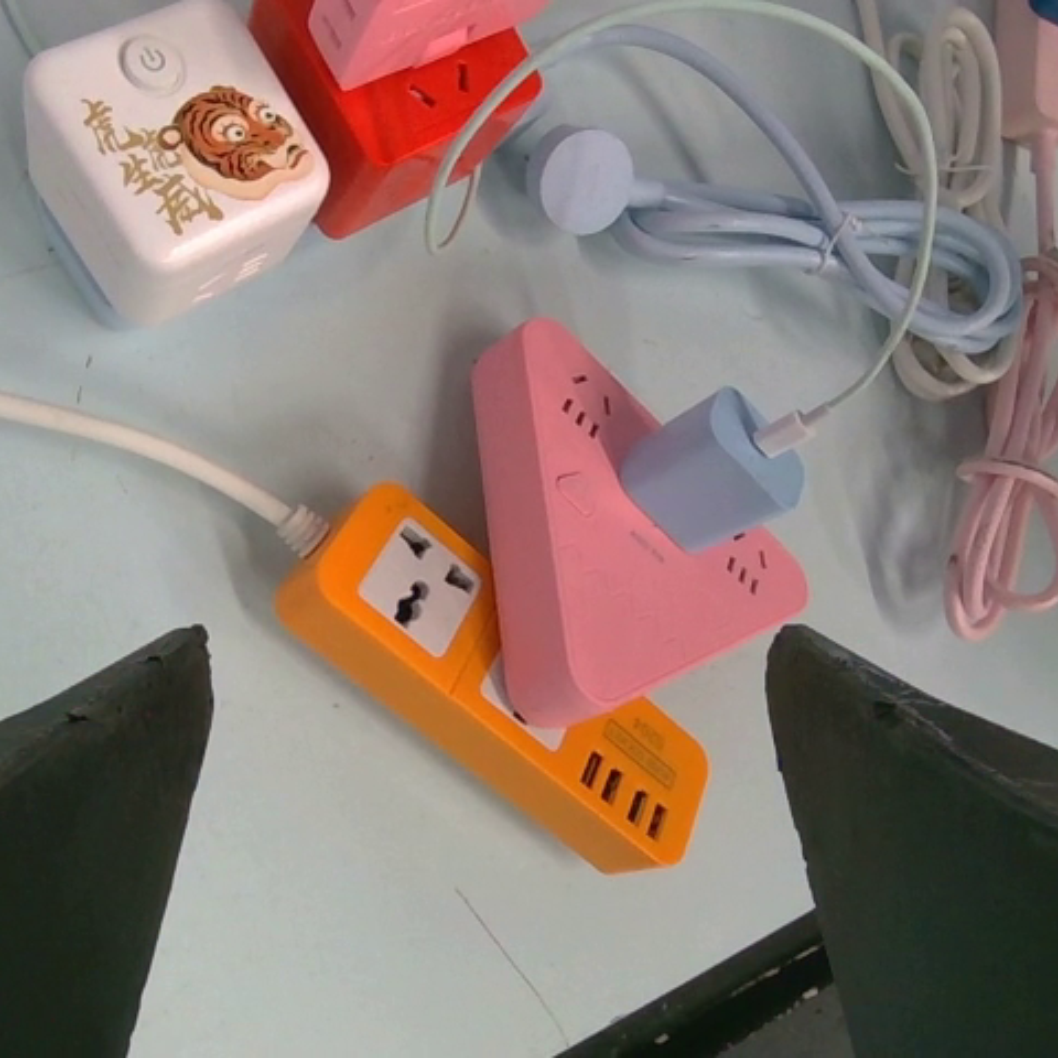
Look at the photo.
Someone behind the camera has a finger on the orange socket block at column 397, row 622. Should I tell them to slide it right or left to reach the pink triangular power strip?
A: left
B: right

B

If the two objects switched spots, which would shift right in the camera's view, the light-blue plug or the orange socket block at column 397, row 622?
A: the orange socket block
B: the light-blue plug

A

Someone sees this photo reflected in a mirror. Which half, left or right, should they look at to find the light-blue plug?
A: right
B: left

B

